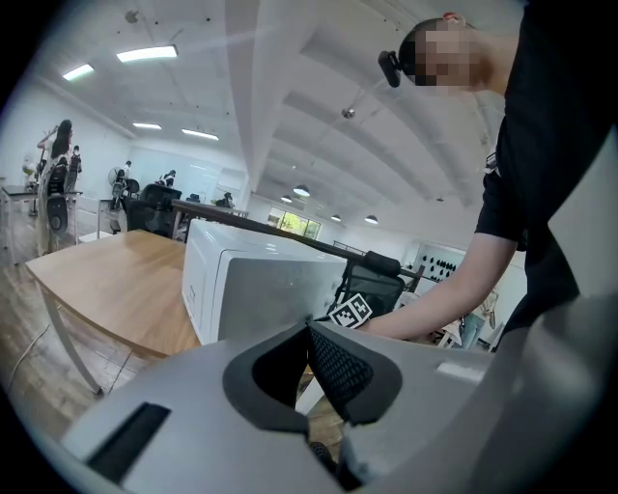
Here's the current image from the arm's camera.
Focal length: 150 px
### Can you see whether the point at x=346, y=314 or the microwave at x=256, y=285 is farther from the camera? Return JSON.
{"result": "point at x=346, y=314"}

